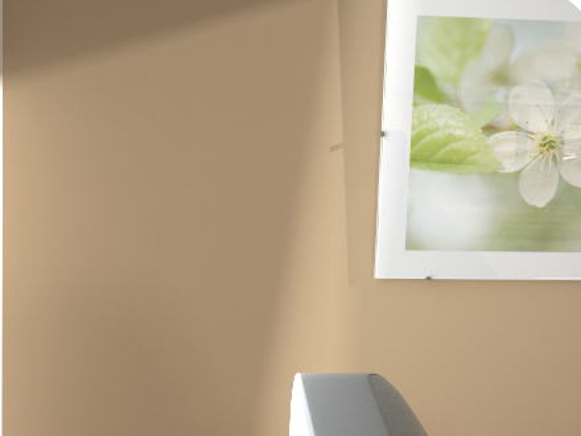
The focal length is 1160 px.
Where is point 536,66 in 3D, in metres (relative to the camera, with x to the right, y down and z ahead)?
(0.68, -0.42, 3.15)

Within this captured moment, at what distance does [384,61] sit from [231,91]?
423 mm

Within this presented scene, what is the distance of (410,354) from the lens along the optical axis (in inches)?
131

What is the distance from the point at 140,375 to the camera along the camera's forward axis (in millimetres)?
3284

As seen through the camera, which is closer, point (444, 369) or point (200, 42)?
point (200, 42)

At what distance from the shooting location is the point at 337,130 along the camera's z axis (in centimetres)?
318

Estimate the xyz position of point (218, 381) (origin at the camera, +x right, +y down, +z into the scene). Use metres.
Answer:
(-0.20, 0.45, 3.30)

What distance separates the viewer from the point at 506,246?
3.26 metres

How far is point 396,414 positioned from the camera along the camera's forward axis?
6.72 ft

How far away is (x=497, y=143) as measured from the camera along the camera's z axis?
3.19m

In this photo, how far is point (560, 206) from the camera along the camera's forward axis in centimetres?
324

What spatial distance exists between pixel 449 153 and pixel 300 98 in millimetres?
440

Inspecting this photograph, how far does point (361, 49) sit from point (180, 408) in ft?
3.67

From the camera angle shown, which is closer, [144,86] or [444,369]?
[144,86]

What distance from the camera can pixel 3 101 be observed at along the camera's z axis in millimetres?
3101

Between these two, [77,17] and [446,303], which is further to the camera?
[446,303]

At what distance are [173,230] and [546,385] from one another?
1.16m

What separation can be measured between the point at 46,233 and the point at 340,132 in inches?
32.9

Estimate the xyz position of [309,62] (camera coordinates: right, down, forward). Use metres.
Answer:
(0.05, -0.42, 3.14)

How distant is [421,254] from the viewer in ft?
10.6

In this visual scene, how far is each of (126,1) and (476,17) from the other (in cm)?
94
